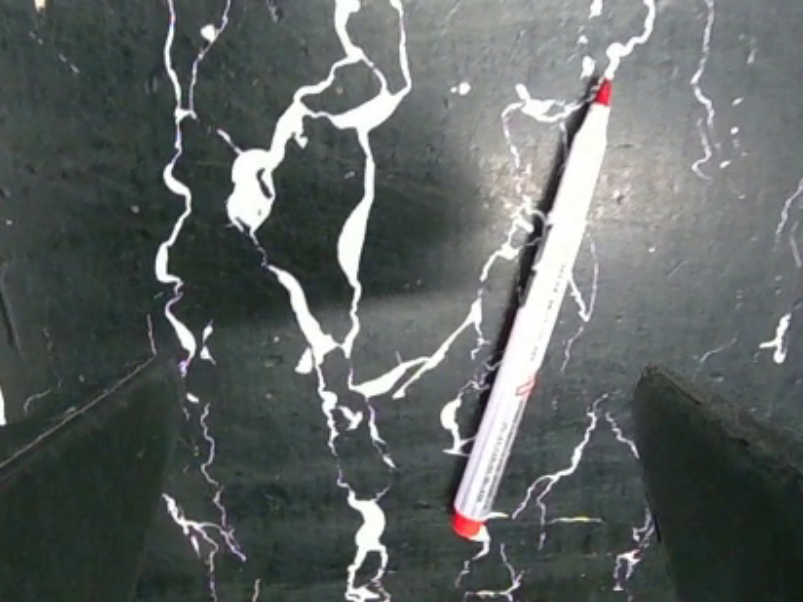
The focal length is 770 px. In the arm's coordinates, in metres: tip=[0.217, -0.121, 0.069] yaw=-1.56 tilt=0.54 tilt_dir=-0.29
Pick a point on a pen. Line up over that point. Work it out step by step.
Pen: pixel (566, 221)
Going straight down, the gripper lands at: (369, 268)
Offset right in the image: about 0.050 m
Offset up in the image: about 0.012 m
Image right, in the arm's axes = (cos(yaw), sin(yaw)) = (cos(-1.56), sin(-1.56)) = (0.011, -1.000)
Image up, in the arm's axes = (-sin(yaw), cos(yaw)) = (1.000, 0.011)
Move = offset right * image right + offset up * image up = 0.050 * (0.011, -1.000) + 0.012 * (1.000, 0.011) = (0.013, -0.050) m
Goal = tip + move = (0.217, -0.121) + (0.013, -0.050) = (0.230, -0.171) m
Length of the move = sqrt(0.013^2 + (-0.050)^2) = 0.052 m
Lined up already (within 0.02 m)? 0.052 >= 0.02, so no
